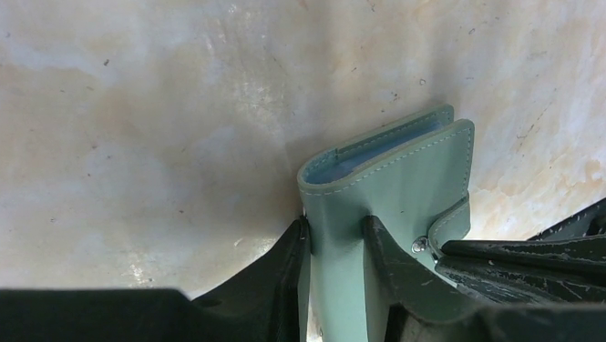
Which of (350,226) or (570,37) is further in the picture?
(570,37)

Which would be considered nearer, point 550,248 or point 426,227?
point 550,248

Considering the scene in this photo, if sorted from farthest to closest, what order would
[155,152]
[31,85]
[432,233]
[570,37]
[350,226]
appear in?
[570,37], [432,233], [350,226], [155,152], [31,85]

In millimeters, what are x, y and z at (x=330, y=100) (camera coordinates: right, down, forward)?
(9, -24, 133)

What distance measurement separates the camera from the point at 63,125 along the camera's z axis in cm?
9.9

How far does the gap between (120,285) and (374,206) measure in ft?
0.286

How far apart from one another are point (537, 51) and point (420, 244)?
0.107m

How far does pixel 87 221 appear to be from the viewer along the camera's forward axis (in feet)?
0.368

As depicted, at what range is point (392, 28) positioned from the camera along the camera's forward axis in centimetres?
13.1

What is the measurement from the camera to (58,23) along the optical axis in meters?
0.089

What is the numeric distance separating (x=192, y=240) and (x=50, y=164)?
0.154ft

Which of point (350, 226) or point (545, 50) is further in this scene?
point (545, 50)

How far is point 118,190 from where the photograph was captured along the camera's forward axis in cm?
11.3

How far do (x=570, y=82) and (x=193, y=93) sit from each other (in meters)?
0.201

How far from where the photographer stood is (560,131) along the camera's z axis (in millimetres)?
222

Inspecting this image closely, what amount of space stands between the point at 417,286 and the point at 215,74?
0.250 ft

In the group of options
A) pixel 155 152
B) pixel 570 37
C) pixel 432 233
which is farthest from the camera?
pixel 570 37

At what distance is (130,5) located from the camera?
0.094m

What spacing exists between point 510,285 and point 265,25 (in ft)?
0.376

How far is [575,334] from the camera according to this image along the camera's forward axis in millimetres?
29

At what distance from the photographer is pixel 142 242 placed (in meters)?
0.123

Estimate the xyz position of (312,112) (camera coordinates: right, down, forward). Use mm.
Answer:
(3, -19, 131)

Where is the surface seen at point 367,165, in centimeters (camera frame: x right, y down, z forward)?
(2.2, -0.2, 13.3)
